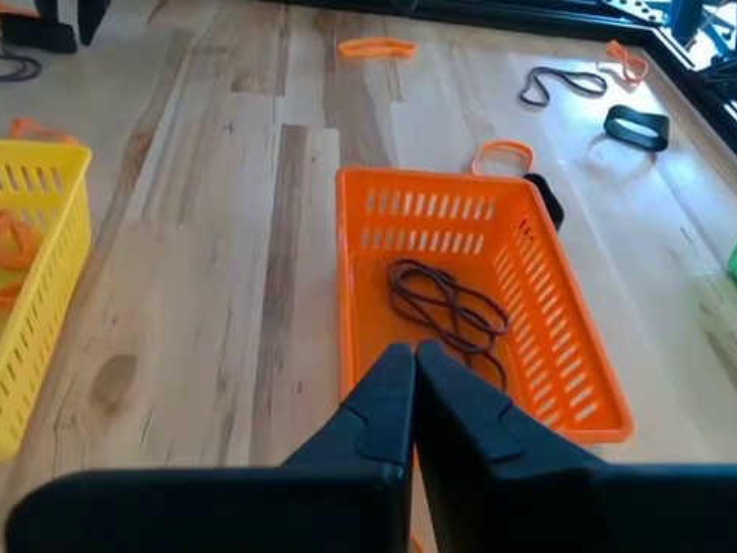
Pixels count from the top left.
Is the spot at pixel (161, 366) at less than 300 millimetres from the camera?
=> yes
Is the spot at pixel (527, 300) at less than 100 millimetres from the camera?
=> no
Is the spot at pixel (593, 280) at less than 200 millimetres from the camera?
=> no
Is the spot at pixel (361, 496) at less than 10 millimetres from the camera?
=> no
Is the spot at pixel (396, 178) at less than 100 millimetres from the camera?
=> no
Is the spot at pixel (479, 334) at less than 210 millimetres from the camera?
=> no
